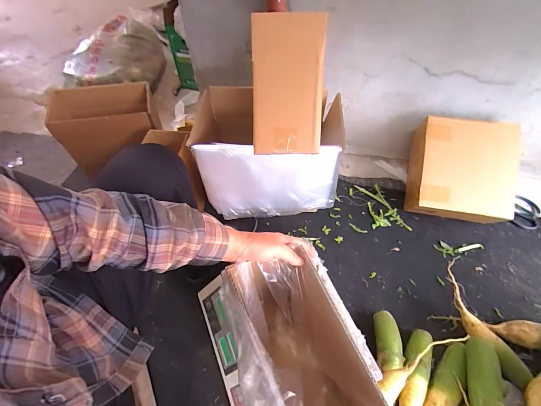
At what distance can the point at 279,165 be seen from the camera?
668 millimetres

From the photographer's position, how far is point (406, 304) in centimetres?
75.3

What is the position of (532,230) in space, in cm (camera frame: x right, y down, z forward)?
(80.4, 8.4, 89.4)

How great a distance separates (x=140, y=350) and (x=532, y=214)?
1153mm

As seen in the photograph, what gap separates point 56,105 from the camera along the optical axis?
891mm

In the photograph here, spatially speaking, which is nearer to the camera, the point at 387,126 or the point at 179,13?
the point at 179,13

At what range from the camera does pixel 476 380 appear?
579 mm

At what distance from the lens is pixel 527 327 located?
26.93 inches

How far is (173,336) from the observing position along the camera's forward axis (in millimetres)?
701

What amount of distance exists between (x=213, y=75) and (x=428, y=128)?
2.241ft

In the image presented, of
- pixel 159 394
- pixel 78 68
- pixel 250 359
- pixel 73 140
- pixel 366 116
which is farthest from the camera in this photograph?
pixel 78 68

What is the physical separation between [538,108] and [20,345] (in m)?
1.231

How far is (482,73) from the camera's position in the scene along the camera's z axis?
0.804 metres

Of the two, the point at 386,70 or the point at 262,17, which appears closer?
the point at 262,17

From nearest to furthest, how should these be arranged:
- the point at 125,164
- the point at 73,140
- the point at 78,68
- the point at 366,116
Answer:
the point at 125,164 < the point at 73,140 < the point at 366,116 < the point at 78,68

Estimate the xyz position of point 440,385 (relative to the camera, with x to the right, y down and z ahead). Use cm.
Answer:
(35.6, 38.2, 61.0)

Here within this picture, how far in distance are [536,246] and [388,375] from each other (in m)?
0.650

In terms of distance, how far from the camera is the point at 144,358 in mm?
431

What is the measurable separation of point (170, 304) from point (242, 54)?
0.722 meters

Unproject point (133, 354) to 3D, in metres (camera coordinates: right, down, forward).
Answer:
(-0.201, 0.222, 0.425)

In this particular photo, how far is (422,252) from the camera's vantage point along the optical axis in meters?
0.839

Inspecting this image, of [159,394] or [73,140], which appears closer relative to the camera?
[159,394]

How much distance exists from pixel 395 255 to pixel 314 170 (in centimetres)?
36.9
